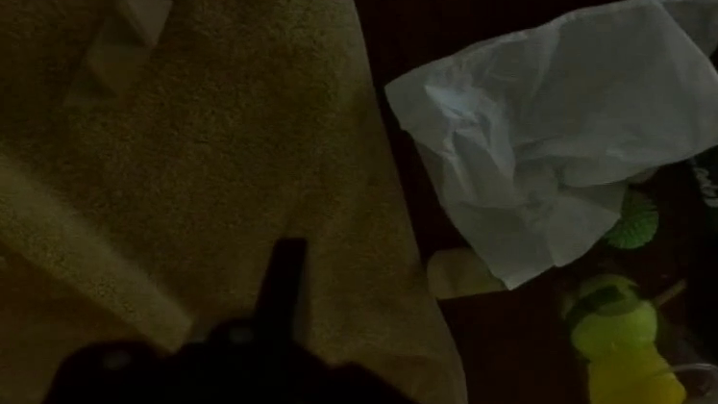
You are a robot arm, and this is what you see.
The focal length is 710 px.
Operator: Checking: how far is the spot at pixel (104, 214) from my camera right now? A rough figure will do.
Robot: approximately 378 mm
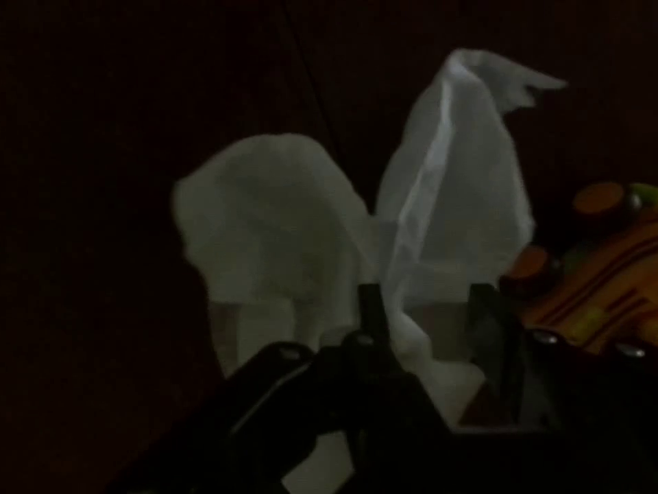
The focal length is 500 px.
Operator: Checking: how far is the spot at pixel (127, 372) from my camera right now? A rough figure will do.
Robot: approximately 196 mm
